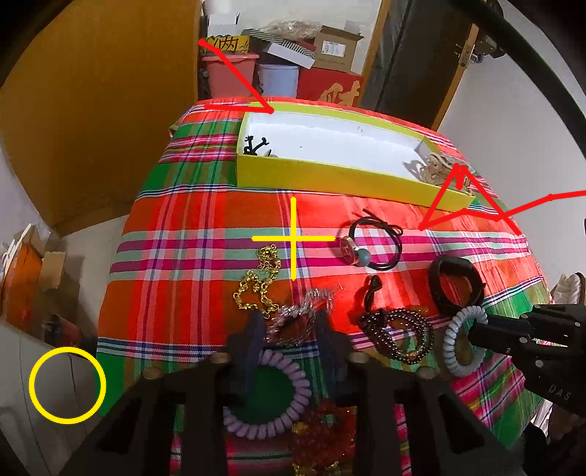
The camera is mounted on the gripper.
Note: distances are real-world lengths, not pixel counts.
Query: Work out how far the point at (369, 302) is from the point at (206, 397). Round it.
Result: The distance separating the point at (369, 302) and the point at (206, 397) is roughly 11cm.
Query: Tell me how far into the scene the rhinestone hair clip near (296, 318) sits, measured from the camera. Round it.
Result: In this image, the depth of the rhinestone hair clip near (296, 318) is roughly 13cm.
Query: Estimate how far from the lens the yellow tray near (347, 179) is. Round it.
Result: In this image, the depth of the yellow tray near (347, 179) is roughly 19cm.
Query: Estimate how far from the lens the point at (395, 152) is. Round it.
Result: The point at (395, 152) is at a depth of 28cm.
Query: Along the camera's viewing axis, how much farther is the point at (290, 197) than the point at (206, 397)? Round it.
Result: The camera's distance to the point at (290, 197) is greater than its distance to the point at (206, 397) by 13cm.
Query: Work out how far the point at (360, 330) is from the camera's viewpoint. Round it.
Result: From where the picture was taken, the point at (360, 330) is about 13cm away.
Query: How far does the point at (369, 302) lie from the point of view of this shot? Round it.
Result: Looking through the camera, the point at (369, 302) is about 14cm away.
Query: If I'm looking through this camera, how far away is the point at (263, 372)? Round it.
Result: The distance between the camera and the point at (263, 372) comes out to 11cm.
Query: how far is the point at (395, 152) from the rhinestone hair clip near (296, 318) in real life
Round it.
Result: Measured point to point, the rhinestone hair clip near (296, 318) and the point at (395, 152) are 28cm apart.
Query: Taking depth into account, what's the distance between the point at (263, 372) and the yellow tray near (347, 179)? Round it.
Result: From the point at (263, 372) to the yellow tray near (347, 179) it is 16cm.
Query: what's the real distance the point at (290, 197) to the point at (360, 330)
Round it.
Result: The distance of the point at (290, 197) from the point at (360, 330) is about 12cm.
